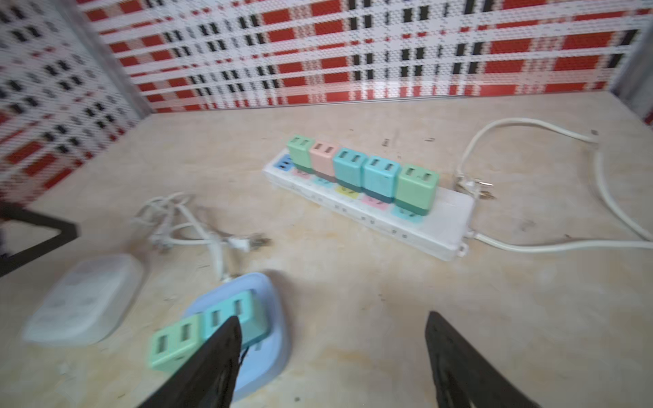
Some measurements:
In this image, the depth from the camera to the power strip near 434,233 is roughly 25.1 centimeters.
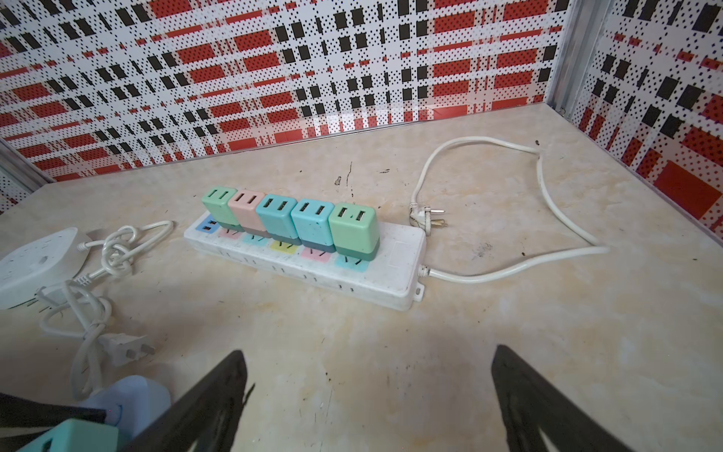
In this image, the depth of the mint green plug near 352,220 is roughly 22.3 centimeters.
